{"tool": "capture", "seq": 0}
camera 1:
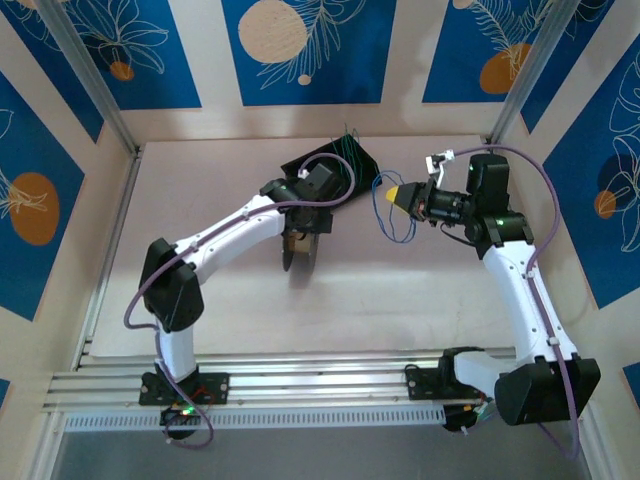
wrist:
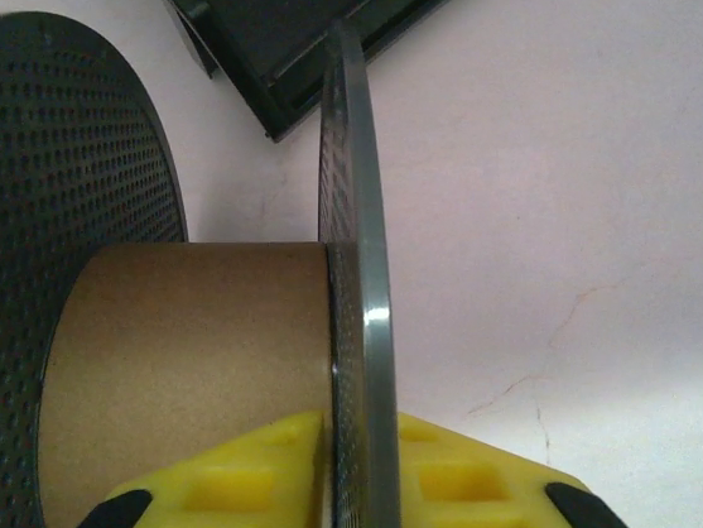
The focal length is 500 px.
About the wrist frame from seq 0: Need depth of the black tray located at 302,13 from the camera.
24.4 cm
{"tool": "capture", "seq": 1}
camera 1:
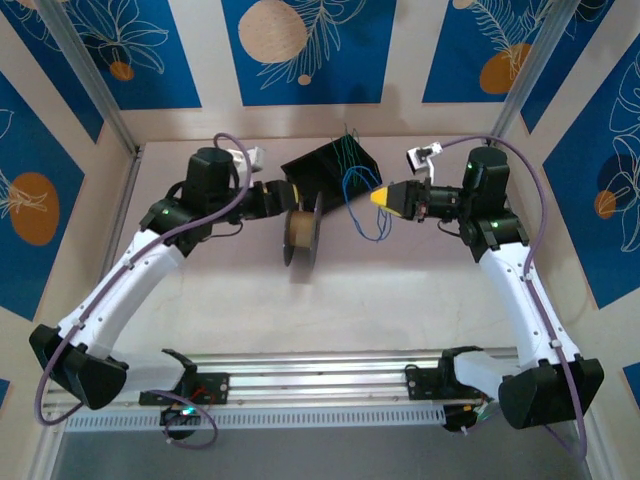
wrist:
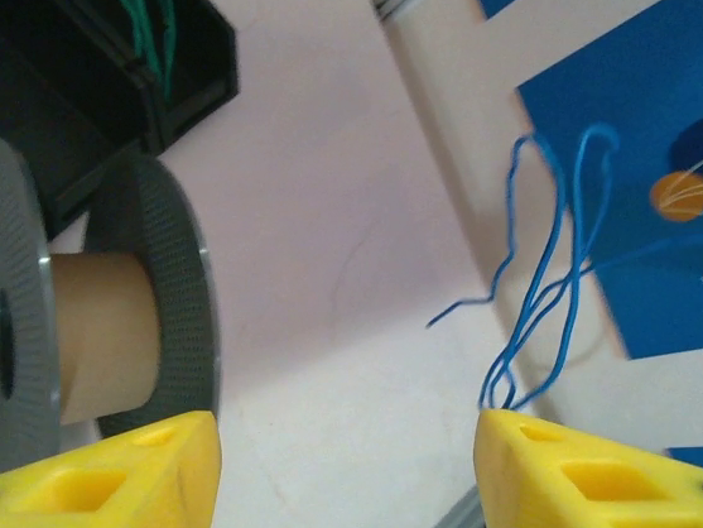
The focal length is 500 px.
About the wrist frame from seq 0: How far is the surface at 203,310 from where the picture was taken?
10.6 cm
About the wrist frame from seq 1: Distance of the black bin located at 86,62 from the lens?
36.1 cm
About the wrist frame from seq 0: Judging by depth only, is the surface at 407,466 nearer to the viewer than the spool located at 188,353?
yes
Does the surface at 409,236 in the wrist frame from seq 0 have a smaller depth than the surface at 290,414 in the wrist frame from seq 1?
yes
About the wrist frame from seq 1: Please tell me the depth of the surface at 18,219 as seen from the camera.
19.2 cm
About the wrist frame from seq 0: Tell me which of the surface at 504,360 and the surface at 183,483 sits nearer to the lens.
the surface at 183,483
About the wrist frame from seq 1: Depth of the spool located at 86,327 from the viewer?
22.9 cm
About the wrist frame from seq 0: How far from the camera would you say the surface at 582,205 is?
26.1 cm
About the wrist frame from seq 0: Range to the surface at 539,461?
25.8 cm
